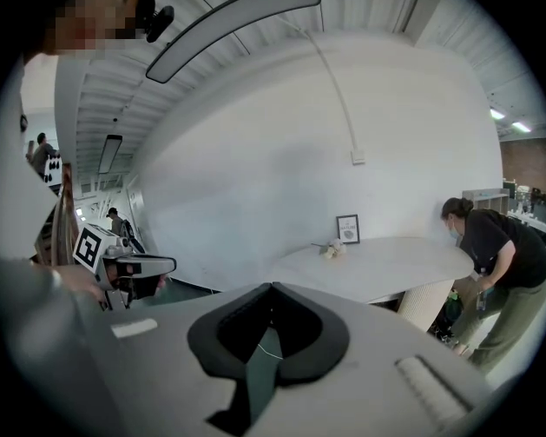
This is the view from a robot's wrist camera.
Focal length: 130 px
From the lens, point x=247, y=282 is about 1359 millimeters away.
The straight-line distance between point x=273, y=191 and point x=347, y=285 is 786 millimeters.
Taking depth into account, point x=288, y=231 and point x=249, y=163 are 638 millimeters apart.
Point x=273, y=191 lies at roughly 1009 millimeters from the camera.
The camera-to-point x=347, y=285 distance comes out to 510 millimeters.
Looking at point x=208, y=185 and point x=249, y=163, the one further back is point x=208, y=185.
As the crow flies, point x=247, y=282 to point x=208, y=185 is 1112 millimeters.
